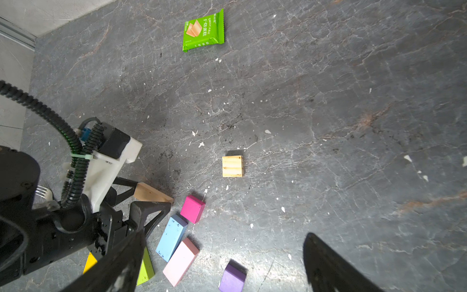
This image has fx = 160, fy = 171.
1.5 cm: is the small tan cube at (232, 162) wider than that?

yes

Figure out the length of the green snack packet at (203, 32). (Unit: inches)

3

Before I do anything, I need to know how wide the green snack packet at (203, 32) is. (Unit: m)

0.05

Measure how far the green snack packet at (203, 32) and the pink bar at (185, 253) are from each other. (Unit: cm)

34

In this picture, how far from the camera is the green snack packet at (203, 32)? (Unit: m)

0.29

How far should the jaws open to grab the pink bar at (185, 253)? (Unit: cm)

3

